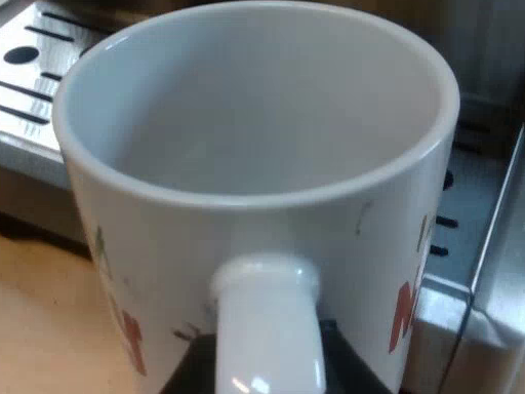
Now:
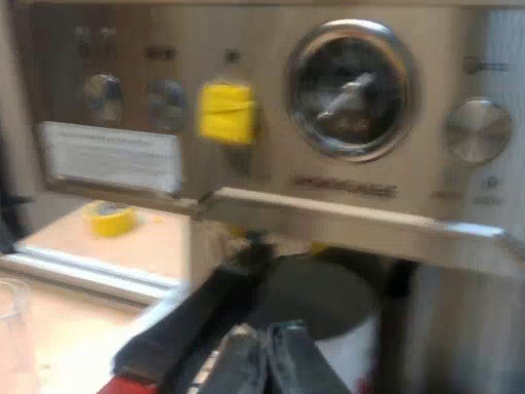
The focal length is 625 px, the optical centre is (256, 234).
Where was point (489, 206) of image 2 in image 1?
out of view
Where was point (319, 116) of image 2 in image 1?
out of view
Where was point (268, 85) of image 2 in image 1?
out of view
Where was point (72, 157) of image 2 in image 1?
out of view
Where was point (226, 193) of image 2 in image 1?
out of view
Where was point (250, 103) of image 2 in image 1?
out of view
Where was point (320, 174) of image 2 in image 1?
out of view
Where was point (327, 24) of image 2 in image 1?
out of view
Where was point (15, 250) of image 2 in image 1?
out of view
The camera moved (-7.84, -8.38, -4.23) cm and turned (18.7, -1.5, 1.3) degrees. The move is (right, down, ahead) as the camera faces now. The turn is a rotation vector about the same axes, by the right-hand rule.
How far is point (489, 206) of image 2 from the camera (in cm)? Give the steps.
Match in image 1: out of view, so can't triangulate
Estimated depth ≈ 20.8 cm
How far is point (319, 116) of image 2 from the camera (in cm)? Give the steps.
Match in image 1: out of view, so can't triangulate
Estimated depth ≈ 22.3 cm
